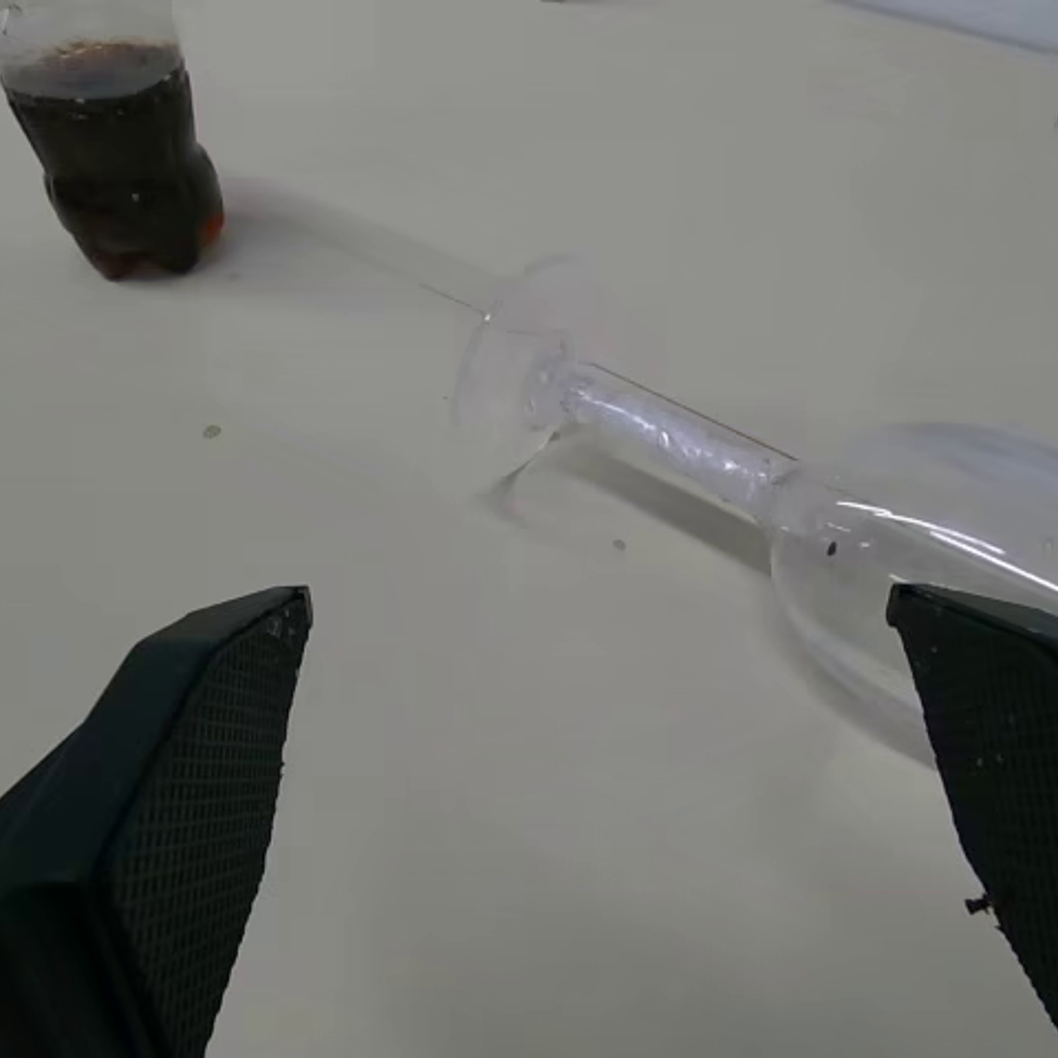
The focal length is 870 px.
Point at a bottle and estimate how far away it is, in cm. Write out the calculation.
Pixel: (95, 82)
Edge pixels: (34, 149), (192, 105)
Apparent size = sqrt((192 - 34)**2 + (149 - 105)**2) = 164 px
Real size ~ 5.6 cm
Distance = focal length * real size / apparent size = 870 * 5.6 / 164 = 29.7 cm
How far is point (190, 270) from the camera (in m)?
0.34
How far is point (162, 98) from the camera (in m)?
0.29
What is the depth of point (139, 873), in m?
0.06
